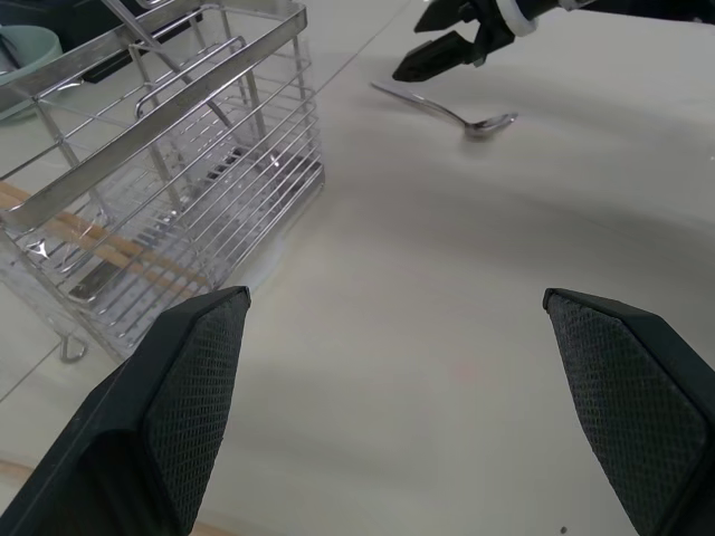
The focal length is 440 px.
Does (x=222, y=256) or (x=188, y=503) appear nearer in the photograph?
(x=188, y=503)

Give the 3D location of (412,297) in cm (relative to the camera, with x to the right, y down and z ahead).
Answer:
(3.5, 1.8, 28.2)

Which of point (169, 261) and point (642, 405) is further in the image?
point (169, 261)

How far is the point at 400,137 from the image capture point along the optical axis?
0.394 metres

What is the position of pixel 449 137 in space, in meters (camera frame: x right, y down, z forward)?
(0.082, -0.117, 0.392)

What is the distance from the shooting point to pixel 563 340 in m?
0.096

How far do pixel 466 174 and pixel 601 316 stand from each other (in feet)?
0.968

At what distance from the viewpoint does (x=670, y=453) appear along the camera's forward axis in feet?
0.203

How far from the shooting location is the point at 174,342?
68 mm

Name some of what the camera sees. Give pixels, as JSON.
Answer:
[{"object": "basket", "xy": [168, 168]}]

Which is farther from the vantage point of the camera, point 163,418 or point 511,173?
point 511,173

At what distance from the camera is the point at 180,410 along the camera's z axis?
0.065 m

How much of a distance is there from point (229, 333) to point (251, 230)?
232 mm

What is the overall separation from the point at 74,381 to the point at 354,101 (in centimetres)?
33.7

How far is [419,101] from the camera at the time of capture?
0.430 m

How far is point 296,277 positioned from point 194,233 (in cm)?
7.0

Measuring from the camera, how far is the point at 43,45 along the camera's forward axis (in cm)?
44.7

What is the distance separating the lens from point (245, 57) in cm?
22.3
